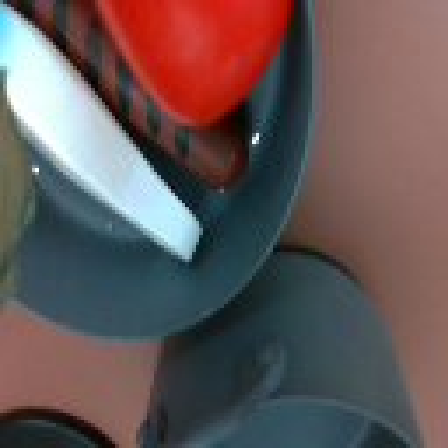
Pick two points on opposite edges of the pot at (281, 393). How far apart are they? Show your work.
Real size ≈ 8.5 cm
Edges: (162, 348), (390, 348)
Apparent size = 390 - 162 = 228 px
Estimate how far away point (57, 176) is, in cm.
16.4
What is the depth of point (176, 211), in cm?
14.7
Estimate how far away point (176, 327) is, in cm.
14.6
